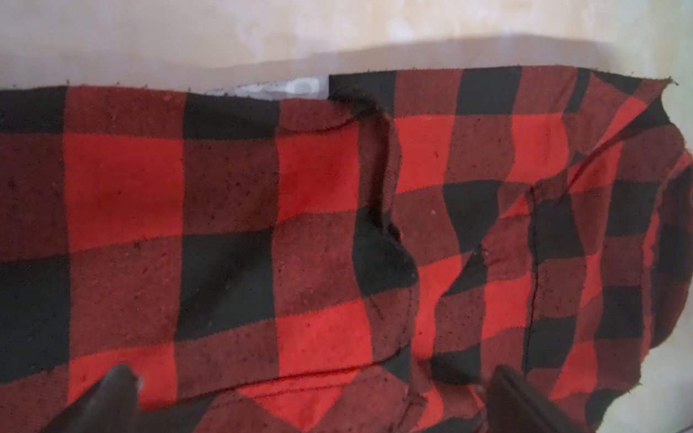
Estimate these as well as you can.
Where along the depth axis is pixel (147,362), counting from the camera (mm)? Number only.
138
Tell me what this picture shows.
A rumpled red and black checked cloth lies on a pale surface, with dark gripper tips blurred at the bottom edge.
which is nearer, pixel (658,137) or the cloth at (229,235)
cloth at (229,235)
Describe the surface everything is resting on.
A pale, cream-coloured surface
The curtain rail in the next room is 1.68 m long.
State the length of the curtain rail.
1.68 m
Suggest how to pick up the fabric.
Pinch a raised fold and lift gently
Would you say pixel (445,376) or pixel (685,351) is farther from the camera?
pixel (685,351)
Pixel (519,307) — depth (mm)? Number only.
272
